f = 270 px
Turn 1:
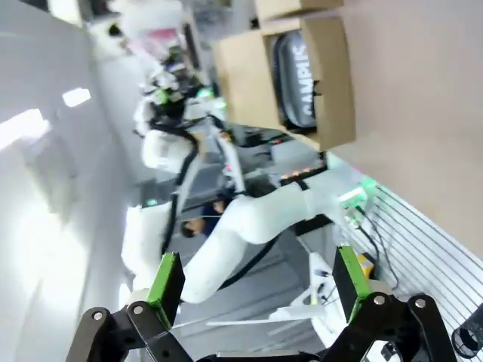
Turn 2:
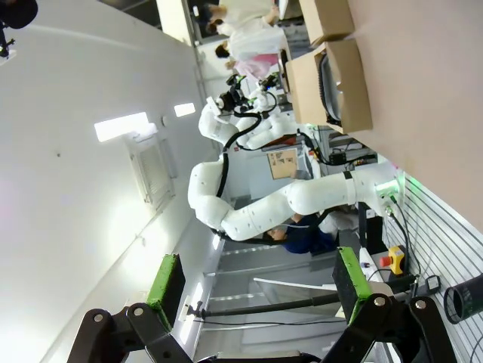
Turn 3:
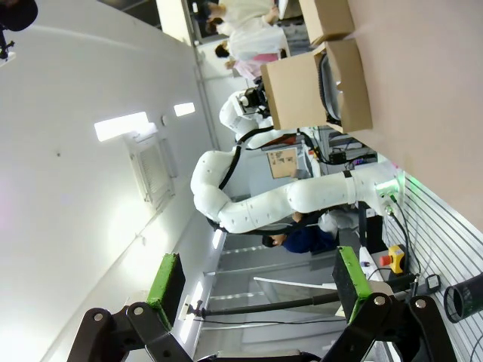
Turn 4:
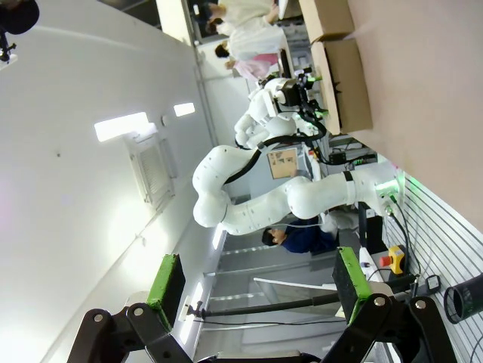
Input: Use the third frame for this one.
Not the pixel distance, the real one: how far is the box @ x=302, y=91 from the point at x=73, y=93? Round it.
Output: 6ft
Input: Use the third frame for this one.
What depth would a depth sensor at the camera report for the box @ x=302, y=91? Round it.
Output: 3ft
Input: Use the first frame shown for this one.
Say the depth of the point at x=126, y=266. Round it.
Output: 12ft
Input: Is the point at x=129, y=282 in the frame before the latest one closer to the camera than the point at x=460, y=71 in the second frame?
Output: No
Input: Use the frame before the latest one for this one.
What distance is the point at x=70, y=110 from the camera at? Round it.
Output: 6ft
